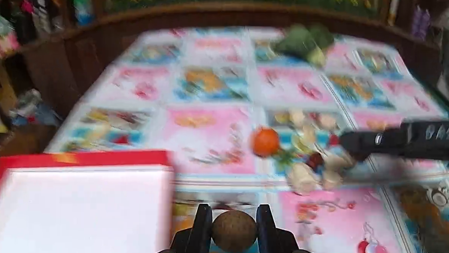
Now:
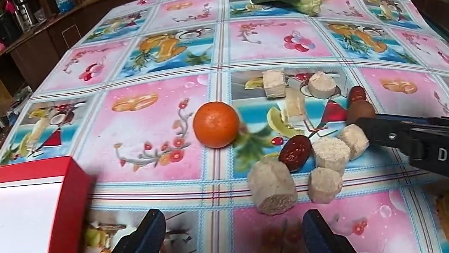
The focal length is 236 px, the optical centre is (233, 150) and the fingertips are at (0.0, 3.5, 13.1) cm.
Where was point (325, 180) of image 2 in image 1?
[333, 177]
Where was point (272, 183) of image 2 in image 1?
[305, 174]
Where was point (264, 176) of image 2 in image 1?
[300, 170]
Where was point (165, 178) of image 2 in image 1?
[230, 172]
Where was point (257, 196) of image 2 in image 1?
[295, 182]
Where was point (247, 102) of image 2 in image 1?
[278, 130]
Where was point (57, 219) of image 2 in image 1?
[163, 194]
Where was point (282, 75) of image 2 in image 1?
[302, 113]
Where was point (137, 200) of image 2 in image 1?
[211, 185]
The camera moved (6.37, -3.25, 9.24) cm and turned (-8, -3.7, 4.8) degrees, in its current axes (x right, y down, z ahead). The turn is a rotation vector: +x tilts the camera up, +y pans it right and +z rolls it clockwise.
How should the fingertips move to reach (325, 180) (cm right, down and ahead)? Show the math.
In image 1: (333, 177)
Lens distortion: small
Without the rotation = (333, 177) rotated by (8, 3.7, -4.8) degrees = (352, 135)
Shift in y = 135 - 180 = -45 px
Pixels from centre = 135 - 150 = -15 px
Depth = (focal length · move down - pixels from centre · move ahead) / shift = (236 · (-3.25) - (-15) · 9.24) / (-45) = (-767 - (-138.6)) / (-45) = -628.4 / (-45) = 14.0 cm
Right of the camera ≈ 5.8 cm
Down from the camera ≈ 1.9 cm
Offset = (right, down, depth) - fingertips = (5.8, 1.9, 14.0) - (0.0, 3.5, 13.1) = (5.8, -1.6, 0.9) cm
Would the fingertips close on that exact spot? no
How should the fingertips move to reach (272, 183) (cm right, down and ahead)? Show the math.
In image 1: (305, 174)
Lens distortion: small
Without the rotation = (305, 174) rotated by (8, 3.7, -4.8) degrees = (322, 134)
Shift in x = 322 - 272 = 50 px
Pixels from centre = 322 - 233 = 89 px
Depth = (focal length · move right - pixels from centre · move ahead) / shift = (236 · 6.37 - 89 · 9.24) / 50 = (1503.32 - 822.36) / 50 = 680.96 / 50 = 13.6 cm
Right of the camera = (x - centre x) · depth / focal length = (272 - 233) · 13.6 / 236 = 2.2 cm
Down from the camera = (y - centre y) · depth / focal length = (183 - 150) · 13.6 / 236 = 1.9 cm
Offset = (right, down, depth) - fingertips = (2.2, 1.9, 13.6) - (0.0, 3.5, 13.1) = (2.2, -1.6, 0.5) cm
Would the fingertips close on that exact spot? maybe
